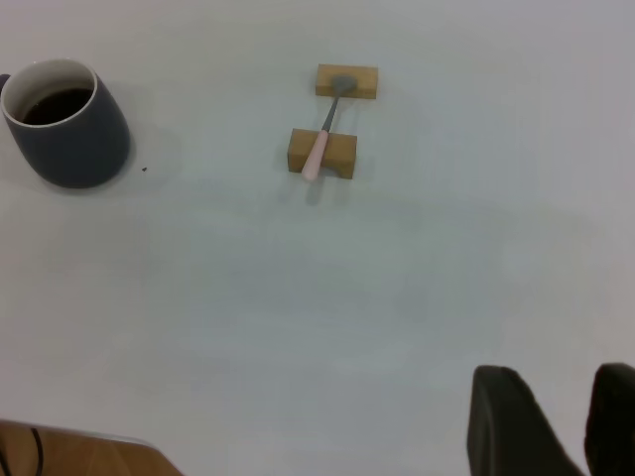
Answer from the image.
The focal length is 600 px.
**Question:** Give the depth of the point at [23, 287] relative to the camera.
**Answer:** It's about 20.0 inches away.

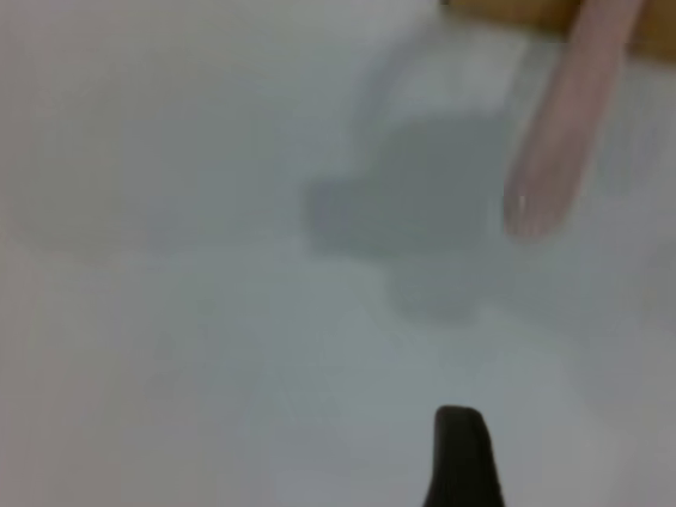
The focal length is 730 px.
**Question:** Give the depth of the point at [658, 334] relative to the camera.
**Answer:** It's about 8.2 inches away.

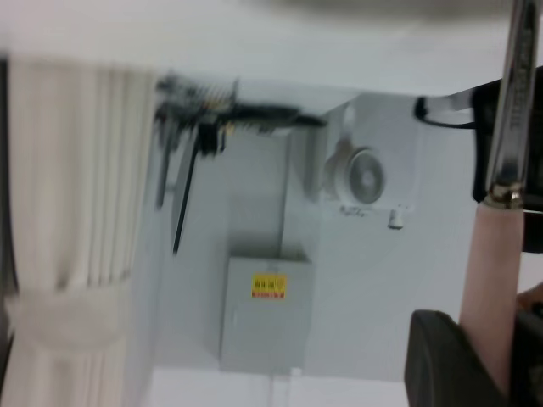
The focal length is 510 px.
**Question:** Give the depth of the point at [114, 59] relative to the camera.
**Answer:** It's about 22.6 inches away.

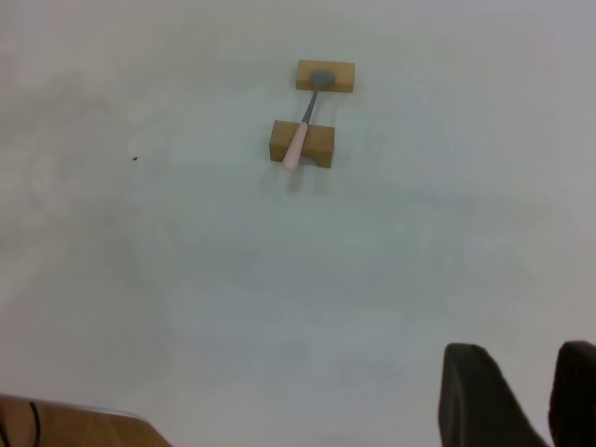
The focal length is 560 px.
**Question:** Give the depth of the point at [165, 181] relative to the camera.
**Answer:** It's about 21.7 inches away.

